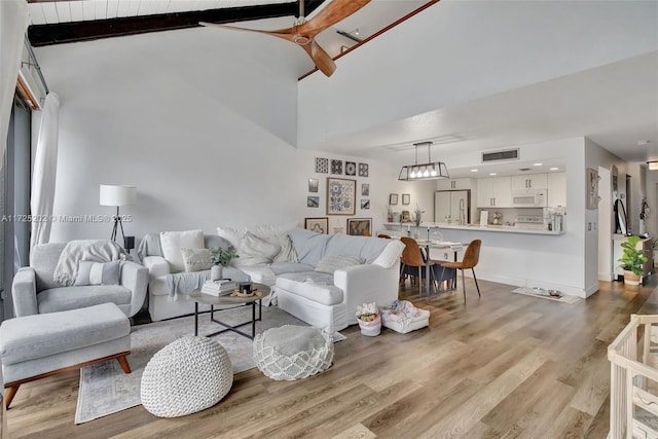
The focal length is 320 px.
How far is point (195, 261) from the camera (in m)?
3.96
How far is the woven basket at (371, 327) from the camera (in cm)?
319.1
